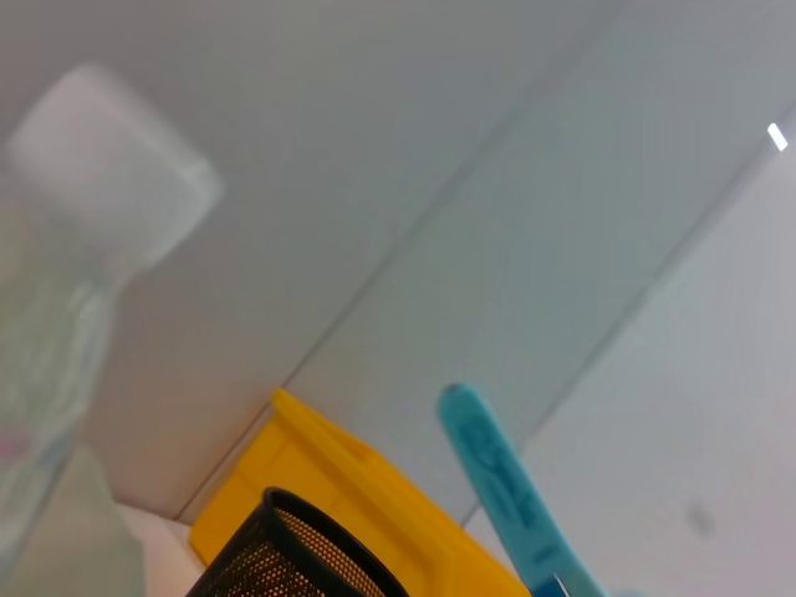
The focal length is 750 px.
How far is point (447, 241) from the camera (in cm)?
60.7
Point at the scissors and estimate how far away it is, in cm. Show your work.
Location: (498, 483)
Endpoints: (488, 515), (534, 487)
Size in pixels = √((534 - 488)² + (515 - 487)²) = 54 px
Actual size ≈ 1.7 cm
Distance = focal length · actual size / size in pixels = 750 · 1.7 / 54 = 23.6 cm
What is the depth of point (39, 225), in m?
0.12
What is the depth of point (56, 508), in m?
0.33
